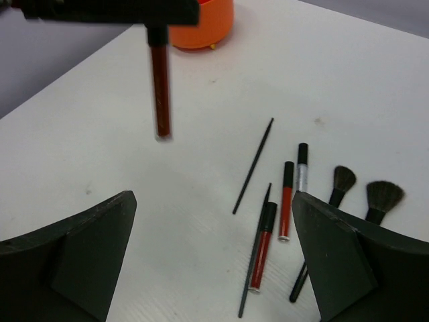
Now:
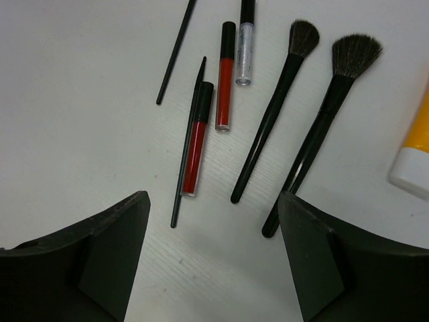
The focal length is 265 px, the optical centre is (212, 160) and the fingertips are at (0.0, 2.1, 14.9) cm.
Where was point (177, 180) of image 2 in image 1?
[246, 276]
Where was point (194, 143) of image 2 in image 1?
[261, 247]
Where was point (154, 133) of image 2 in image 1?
[229, 235]
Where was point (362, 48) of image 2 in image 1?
[390, 191]
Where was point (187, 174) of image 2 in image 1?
[254, 271]
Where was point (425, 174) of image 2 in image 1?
out of view
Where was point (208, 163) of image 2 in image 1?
[271, 266]
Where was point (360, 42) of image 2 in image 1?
[387, 186]
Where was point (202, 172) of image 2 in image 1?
[265, 272]
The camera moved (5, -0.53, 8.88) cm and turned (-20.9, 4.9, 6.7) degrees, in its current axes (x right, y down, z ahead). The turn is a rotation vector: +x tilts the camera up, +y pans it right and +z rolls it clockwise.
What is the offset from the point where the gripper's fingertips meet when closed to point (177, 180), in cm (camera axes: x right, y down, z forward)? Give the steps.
Match in image 1: (246, 276)
Lens distortion: small
Without the rotation = (246, 276) rotated by (20.9, -4.9, -6.7) degrees = (228, 169)
Disparity in x = 228 - 177 = 51 px
Pixels from centre = 228 - 212 = 16 px
Depth = (focal length * move right - pixels from centre * move ahead) / disparity = (265 * 5 - 16 * 8.88) / 51 = (1325 - 142.08) / 51 = 1182.92 / 51 = 23.2 cm
Right of the camera = (x - centre x) * depth / focal length = (177 - 212) * 23.2 / 265 = -3.1 cm
Down from the camera = (y - centre y) * depth / focal length = (180 - 160) * 23.2 / 265 = 1.8 cm
From the fingertips = (right, down, depth) - fingertips = (-3.1, 1.8, 23.2) - (0.0, 2.1, 14.9) = (-3.1, -0.3, 8.3) cm
Between the fingers? no
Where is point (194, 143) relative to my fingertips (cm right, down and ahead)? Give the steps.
Match in image 1: (261, 247)
Lens distortion: small
Without the rotation = (261, 247) rotated by (20.9, -4.9, -6.7) degrees = (240, 143)
Disparity in x = 240 - 194 = 46 px
Pixels from centre = 240 - 212 = 28 px
Depth = (focal length * move right - pixels from centre * move ahead) / disparity = (265 * 5 - 28 * 8.88) / 46 = (1325 - 248.64) / 46 = 1076.36 / 46 = 23.4 cm
Right of the camera = (x - centre x) * depth / focal length = (194 - 212) * 23.4 / 265 = -1.6 cm
Down from the camera = (y - centre y) * depth / focal length = (143 - 160) * 23.4 / 265 = -1.5 cm
From the fingertips = (right, down, depth) - fingertips = (-1.6, -1.5, 23.4) - (0.0, 2.1, 14.9) = (-1.6, -3.6, 8.5) cm
Between the fingers? no
